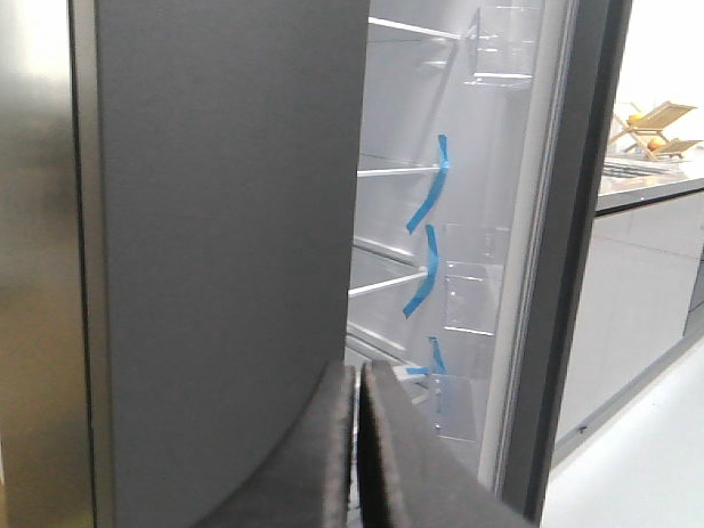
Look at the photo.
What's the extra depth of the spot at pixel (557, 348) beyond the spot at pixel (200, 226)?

24.0 cm

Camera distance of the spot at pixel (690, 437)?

203.5 cm

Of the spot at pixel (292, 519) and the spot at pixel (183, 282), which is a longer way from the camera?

The spot at pixel (183, 282)

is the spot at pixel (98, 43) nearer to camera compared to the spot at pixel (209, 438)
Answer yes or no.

Yes

